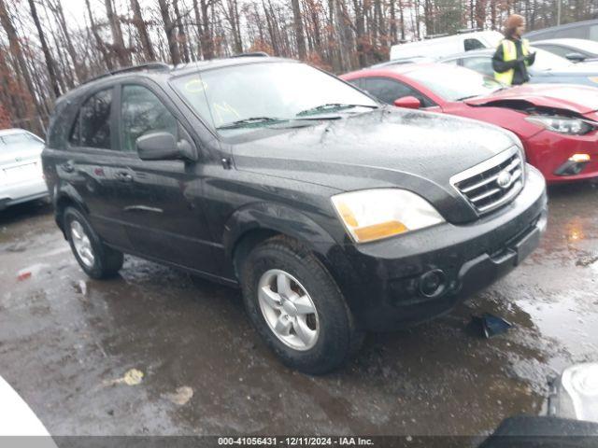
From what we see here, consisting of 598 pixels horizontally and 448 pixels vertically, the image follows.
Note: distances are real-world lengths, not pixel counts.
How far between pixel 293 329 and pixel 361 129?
4.15 ft

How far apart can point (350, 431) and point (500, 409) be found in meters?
0.72

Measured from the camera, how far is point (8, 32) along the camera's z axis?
62.5 ft

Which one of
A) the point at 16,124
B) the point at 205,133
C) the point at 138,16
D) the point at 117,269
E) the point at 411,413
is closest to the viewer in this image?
the point at 411,413

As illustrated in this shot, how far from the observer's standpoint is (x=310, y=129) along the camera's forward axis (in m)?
3.03

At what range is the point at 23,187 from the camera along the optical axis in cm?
769

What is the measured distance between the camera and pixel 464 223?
2387 millimetres

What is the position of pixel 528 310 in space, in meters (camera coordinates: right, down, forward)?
(1.47, 0.55, 3.14)

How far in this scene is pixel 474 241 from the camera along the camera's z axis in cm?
235

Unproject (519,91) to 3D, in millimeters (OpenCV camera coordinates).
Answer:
(2409, -1451, 5352)

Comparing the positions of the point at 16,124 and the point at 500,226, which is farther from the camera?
the point at 16,124

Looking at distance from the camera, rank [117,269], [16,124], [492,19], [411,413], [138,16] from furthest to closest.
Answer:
[492,19] → [16,124] → [138,16] → [117,269] → [411,413]

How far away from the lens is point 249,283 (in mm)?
2836

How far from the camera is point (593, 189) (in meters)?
5.20

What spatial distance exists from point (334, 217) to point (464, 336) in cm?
125

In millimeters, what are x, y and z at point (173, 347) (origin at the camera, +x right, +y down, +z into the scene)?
(-843, 830, 3293)

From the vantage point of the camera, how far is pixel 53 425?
106 inches

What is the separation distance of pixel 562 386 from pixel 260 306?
1.68 metres

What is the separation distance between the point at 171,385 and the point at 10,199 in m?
6.09

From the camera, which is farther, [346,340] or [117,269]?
[117,269]

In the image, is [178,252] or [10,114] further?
[10,114]

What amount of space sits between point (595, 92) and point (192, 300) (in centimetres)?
463

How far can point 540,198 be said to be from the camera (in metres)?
2.88
